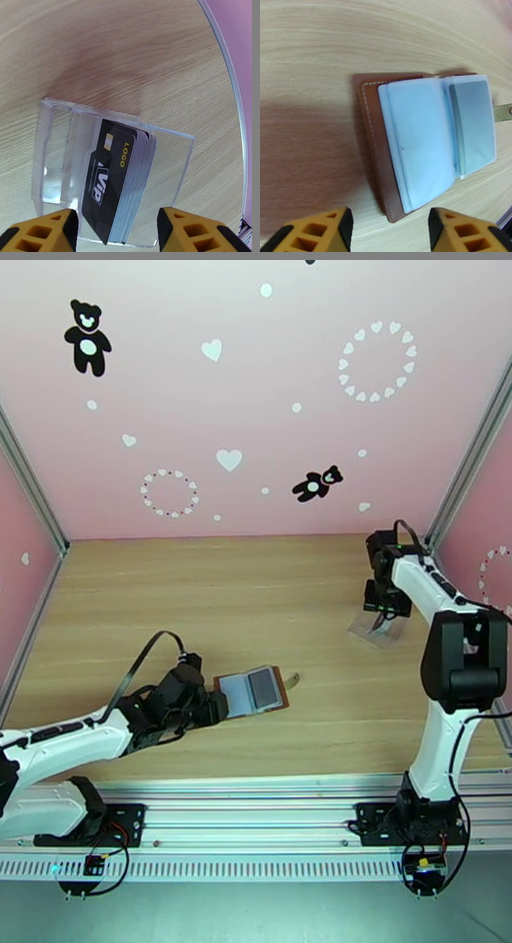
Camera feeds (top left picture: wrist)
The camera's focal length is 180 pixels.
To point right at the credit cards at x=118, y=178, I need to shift 0.0 inches to the left and 0.3 inches up.
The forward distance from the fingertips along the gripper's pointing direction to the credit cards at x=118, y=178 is 1.0 inches.
